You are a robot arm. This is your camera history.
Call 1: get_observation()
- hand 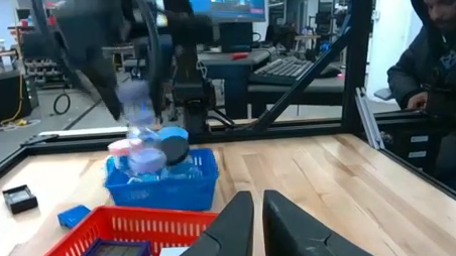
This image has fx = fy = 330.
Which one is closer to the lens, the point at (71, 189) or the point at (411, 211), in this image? point at (411, 211)
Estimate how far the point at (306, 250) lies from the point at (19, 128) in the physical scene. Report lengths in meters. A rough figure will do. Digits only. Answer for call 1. 4.46
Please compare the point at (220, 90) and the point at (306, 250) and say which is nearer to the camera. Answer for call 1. point at (306, 250)
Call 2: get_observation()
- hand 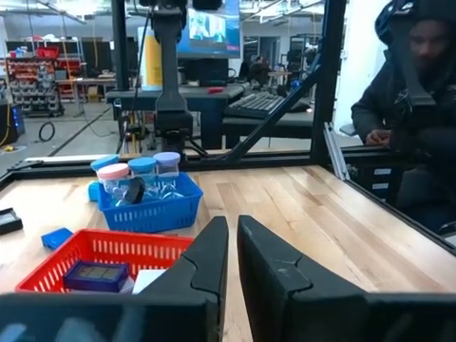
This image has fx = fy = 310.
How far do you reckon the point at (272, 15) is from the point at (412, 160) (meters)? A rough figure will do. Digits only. 3.95
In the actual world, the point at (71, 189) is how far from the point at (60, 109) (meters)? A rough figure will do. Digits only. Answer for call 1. 4.42
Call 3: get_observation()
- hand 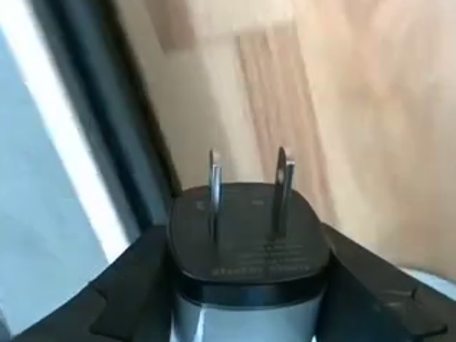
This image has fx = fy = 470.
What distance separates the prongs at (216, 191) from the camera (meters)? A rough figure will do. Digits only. 0.09
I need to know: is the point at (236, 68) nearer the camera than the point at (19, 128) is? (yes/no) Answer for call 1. yes
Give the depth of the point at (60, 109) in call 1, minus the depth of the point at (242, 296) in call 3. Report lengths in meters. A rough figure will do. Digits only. 4.37
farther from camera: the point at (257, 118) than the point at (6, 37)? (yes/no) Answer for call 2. no
